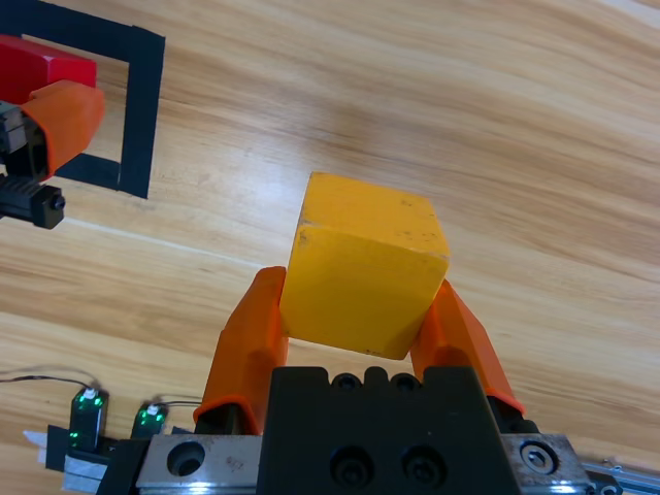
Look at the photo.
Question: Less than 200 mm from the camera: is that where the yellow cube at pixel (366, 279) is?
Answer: yes

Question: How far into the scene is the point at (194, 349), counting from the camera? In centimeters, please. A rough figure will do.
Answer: roughly 32 cm

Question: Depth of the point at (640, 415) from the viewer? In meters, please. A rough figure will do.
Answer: roughly 0.35 m

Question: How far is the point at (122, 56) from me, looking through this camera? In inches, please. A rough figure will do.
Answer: roughly 9 in

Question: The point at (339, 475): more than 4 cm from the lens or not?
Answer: yes

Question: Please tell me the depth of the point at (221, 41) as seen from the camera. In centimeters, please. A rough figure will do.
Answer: roughly 24 cm

